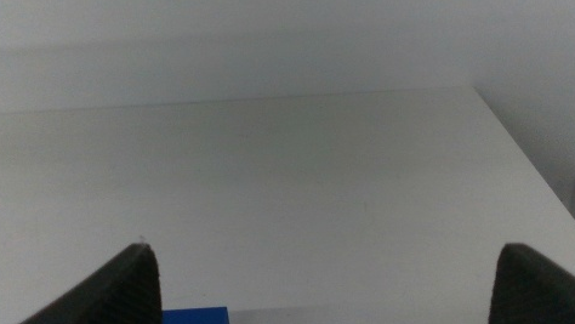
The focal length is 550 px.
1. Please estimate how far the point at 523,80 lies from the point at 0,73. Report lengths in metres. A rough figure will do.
approx 0.60 m
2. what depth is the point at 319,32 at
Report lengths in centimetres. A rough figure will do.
Estimated at 60 cm.
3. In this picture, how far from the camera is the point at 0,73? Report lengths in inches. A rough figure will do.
25 in, roughly.
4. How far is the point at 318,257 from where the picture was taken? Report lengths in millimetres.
Approximately 389 mm.
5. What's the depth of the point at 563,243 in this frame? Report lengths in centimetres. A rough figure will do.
The point at 563,243 sits about 39 cm away.
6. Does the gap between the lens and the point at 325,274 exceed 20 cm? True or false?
true
